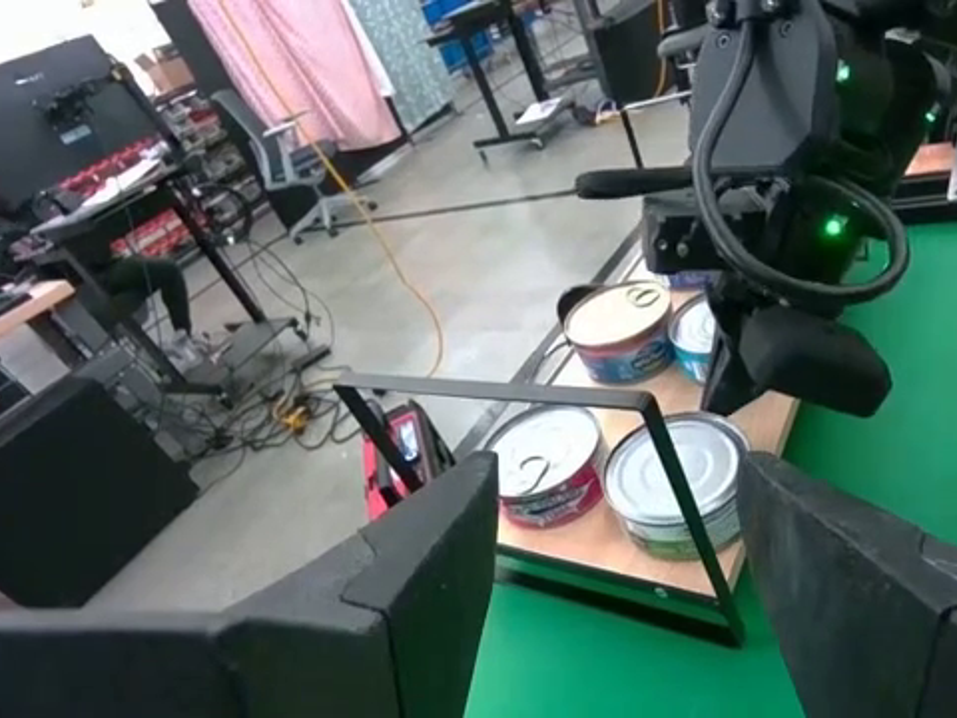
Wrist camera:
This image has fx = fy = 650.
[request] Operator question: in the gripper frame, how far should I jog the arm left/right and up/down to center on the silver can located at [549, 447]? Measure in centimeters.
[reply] 2.0 cm to the left and 13.8 cm down
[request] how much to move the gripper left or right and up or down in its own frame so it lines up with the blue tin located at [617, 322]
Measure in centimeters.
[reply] 3.0 cm to the right and 8.2 cm down
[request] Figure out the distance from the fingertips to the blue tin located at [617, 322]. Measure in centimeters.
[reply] 38.8 cm
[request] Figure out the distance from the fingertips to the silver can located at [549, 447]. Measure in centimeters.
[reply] 31.2 cm
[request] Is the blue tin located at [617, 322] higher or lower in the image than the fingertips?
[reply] higher
